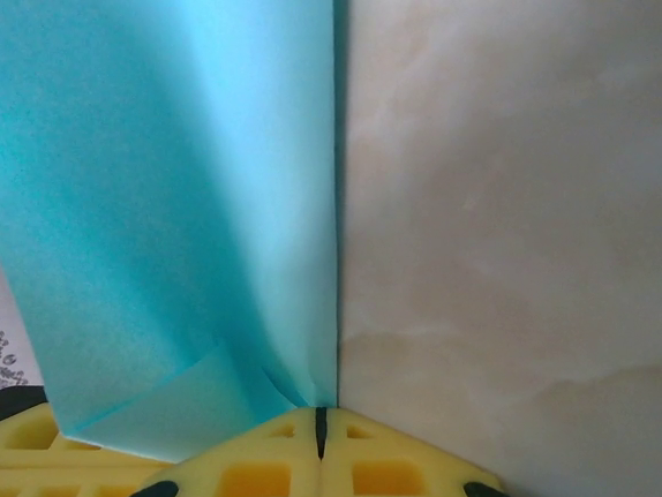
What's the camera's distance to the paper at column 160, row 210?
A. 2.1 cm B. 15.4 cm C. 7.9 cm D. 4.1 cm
C
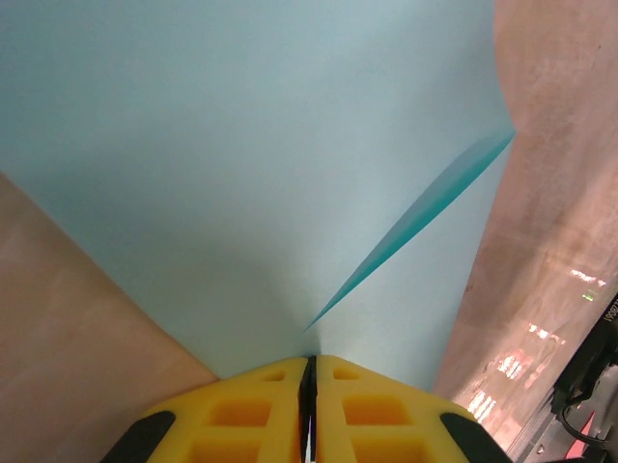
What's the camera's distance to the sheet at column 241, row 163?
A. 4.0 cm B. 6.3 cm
B
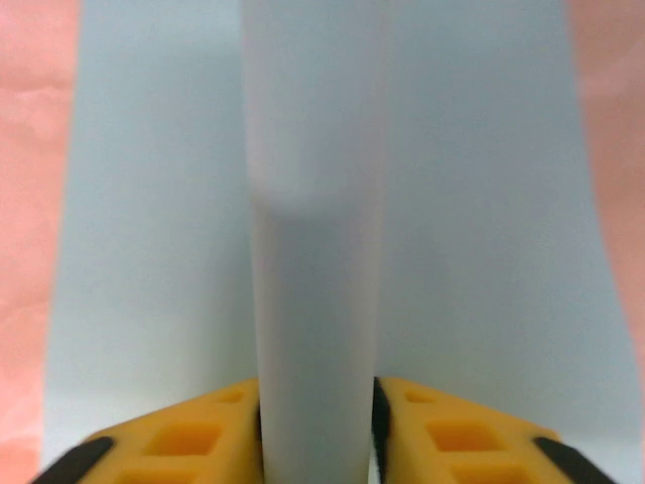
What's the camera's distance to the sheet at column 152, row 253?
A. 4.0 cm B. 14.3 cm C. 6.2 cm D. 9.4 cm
D
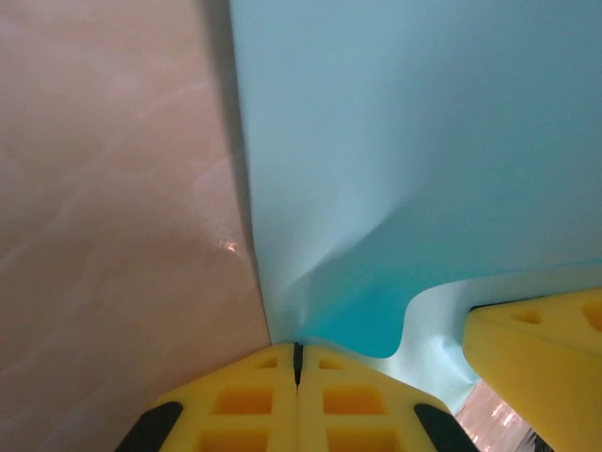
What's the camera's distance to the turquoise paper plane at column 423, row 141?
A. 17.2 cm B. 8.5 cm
B
